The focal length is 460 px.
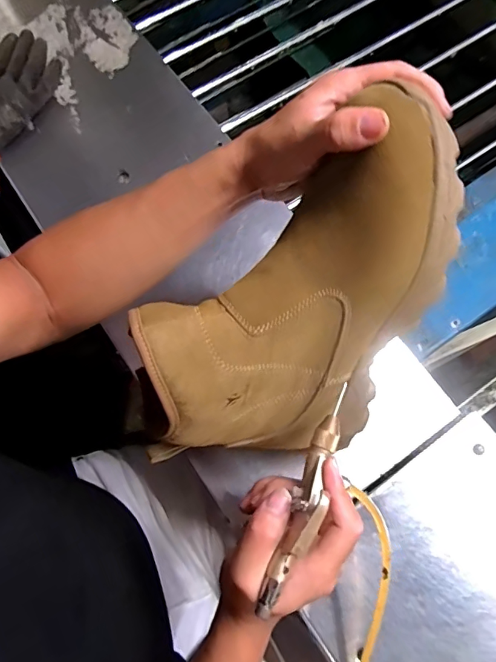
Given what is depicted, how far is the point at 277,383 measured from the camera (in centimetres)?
32.2

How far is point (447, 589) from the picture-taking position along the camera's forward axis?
15.42 inches

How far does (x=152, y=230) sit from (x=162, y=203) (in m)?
0.023

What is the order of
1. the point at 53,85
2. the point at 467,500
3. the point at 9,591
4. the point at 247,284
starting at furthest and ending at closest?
the point at 53,85 → the point at 467,500 → the point at 247,284 → the point at 9,591

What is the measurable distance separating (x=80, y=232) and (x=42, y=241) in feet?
0.112

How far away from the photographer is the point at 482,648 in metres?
0.379

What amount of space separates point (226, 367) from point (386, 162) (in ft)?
0.504

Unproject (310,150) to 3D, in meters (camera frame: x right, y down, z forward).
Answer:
(0.038, -0.109, 0.278)

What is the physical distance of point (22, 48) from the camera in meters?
0.575

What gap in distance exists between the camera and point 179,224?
0.348 m

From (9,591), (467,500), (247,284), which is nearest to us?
(9,591)

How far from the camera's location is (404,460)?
0.428 m

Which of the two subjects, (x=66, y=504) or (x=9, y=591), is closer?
(x=9, y=591)

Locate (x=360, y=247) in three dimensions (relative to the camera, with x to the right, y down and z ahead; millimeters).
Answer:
(69, -51, 280)

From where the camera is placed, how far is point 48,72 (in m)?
0.559

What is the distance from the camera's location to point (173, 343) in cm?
27.7

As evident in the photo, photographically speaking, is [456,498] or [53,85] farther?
[53,85]

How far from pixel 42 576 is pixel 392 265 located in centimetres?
28.2

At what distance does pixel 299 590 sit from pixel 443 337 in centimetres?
29.6

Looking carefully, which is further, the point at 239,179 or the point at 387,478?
the point at 387,478

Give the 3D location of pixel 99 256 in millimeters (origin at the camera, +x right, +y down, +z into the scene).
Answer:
(-117, -58, 359)

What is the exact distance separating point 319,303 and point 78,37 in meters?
0.554

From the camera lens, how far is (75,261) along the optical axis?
0.359 metres
